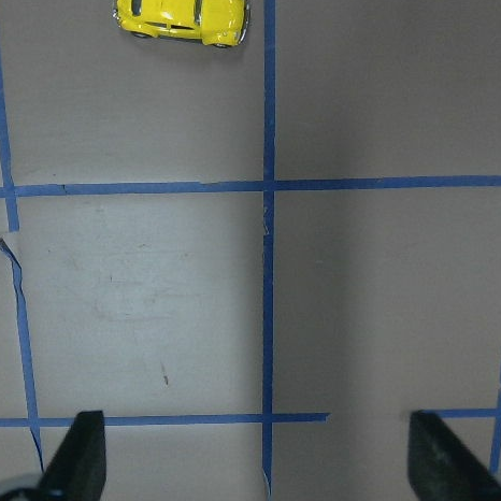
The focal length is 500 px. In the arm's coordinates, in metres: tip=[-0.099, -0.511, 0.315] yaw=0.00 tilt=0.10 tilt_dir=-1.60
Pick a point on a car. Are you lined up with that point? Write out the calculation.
Car: pixel (208, 14)
Going straight down, the gripper lands at: (228, 237)
Error right in the picture ≈ -0.018 m
Error up in the picture ≈ 0.192 m
Picture right, in the arm's axes = (cos(yaw), sin(yaw)) = (cos(0.00), sin(0.00)) = (1.000, 0.000)
Picture up, in the arm's axes = (-sin(yaw), cos(yaw)) = (0.000, 1.000)
Move = error right × picture right + error up × picture up = -0.018 × (1.000, 0.000) + 0.192 × (0.000, 1.000) = (-0.018, 0.192) m
New position = tip + move = (-0.099, -0.511) + (-0.018, 0.192) = (-0.117, -0.319) m
Distance to move = √((-0.018)² + 0.192²) = 0.193 m
Lined up (within 0.02 m)? 0.193 ≥ 0.02, so no
